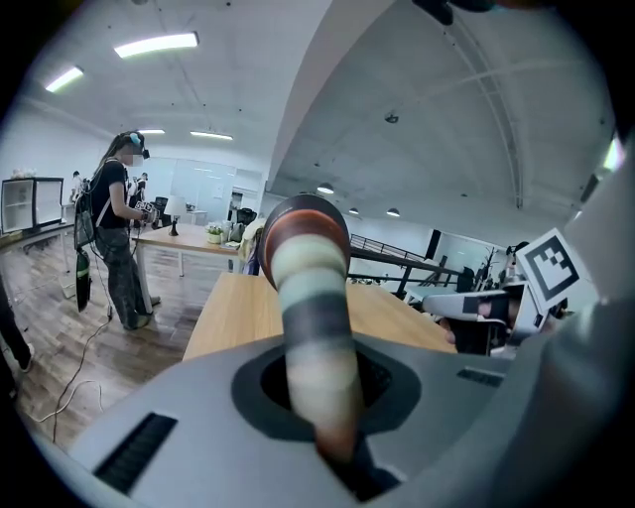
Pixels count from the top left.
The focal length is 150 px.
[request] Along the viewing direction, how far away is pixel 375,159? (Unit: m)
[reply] 3.67
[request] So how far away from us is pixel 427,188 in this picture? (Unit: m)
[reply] 4.10
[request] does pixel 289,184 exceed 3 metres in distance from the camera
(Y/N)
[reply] Y
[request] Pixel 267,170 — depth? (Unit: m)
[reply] 4.48
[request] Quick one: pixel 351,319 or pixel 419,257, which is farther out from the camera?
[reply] pixel 419,257
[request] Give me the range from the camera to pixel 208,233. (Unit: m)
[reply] 1.14
